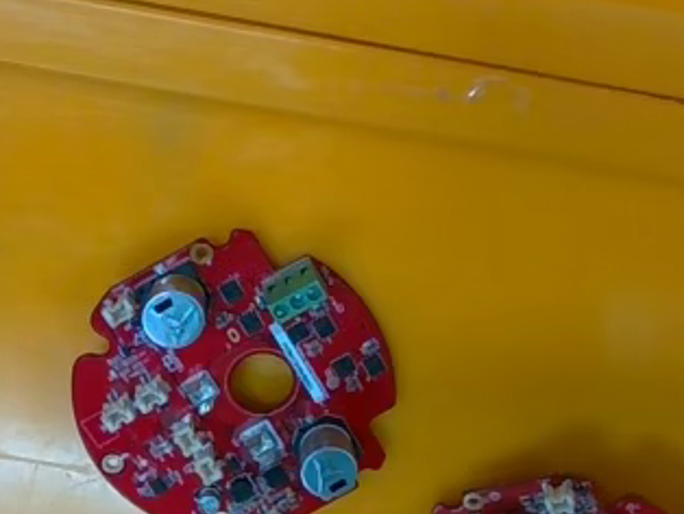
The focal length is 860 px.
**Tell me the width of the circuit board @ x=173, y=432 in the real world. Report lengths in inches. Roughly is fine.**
4 inches

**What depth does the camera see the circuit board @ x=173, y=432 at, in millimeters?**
248 millimeters

